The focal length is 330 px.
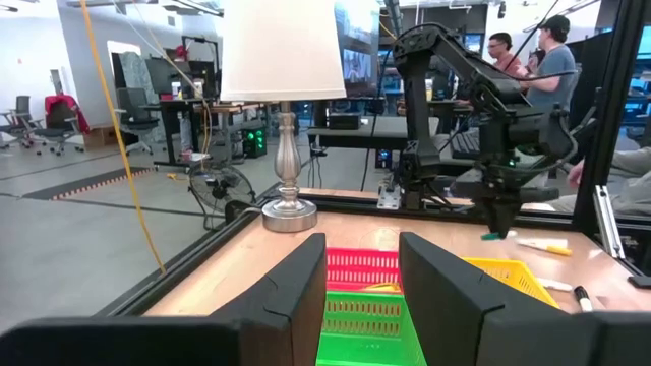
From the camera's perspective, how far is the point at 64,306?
1829mm

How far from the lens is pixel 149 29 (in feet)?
17.098

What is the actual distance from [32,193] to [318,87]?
4.526 metres

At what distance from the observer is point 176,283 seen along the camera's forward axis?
0.570 metres

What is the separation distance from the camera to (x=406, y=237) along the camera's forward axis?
0.100 meters

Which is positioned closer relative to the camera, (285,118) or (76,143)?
(285,118)

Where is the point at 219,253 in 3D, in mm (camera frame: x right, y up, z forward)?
(-228, -141, 686)

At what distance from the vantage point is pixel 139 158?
529.3 centimetres

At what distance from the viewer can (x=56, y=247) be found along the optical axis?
2.509 metres

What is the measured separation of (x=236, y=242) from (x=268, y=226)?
0.110m

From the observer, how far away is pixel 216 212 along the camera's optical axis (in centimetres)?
308.5

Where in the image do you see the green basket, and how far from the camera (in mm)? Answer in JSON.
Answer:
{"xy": [367, 330], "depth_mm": 409}

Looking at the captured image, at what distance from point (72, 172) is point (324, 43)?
5313mm

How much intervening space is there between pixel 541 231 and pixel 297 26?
71.8cm

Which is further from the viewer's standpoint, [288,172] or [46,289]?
[46,289]

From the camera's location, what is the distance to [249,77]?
0.663 metres

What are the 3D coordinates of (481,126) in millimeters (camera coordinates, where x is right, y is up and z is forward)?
(255, 99, 544)
